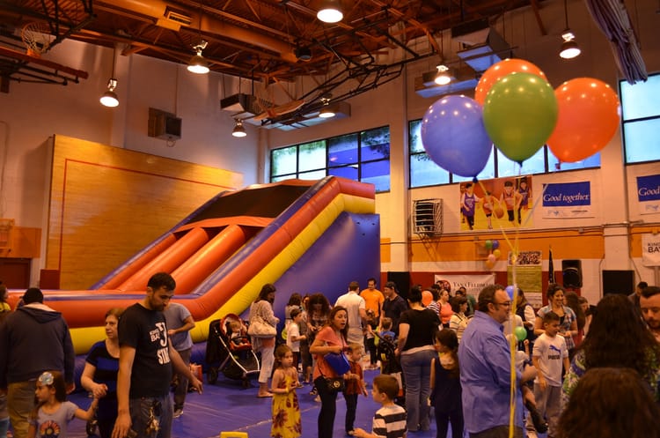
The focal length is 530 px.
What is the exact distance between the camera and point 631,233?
1093cm

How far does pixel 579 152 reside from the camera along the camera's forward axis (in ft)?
12.4

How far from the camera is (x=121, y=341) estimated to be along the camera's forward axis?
295 cm

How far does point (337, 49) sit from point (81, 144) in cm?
674

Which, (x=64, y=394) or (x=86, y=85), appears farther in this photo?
(x=86, y=85)

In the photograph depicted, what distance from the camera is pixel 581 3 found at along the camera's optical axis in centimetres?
1188

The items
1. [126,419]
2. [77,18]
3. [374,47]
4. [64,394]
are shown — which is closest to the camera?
[126,419]

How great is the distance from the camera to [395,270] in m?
13.9

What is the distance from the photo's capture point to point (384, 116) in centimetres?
1469

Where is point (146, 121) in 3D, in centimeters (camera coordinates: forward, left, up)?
(1386, 482, 256)

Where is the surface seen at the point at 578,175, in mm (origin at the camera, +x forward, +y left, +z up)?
(11633, -5479, 950)

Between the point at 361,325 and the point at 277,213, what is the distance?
366 centimetres

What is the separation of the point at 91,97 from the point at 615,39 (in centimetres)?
1129

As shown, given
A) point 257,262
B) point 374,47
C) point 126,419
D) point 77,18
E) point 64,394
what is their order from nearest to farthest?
point 126,419, point 64,394, point 257,262, point 77,18, point 374,47

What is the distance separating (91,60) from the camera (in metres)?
12.8

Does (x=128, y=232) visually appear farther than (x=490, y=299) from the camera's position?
Yes

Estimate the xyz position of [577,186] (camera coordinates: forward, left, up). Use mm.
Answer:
(11625, -5455, 717)

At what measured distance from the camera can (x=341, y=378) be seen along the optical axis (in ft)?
14.2

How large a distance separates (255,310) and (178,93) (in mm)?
9713

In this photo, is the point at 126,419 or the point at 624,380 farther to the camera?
the point at 126,419

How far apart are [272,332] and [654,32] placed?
33.5 ft

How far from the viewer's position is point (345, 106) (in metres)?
15.0

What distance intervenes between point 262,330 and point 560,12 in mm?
10246
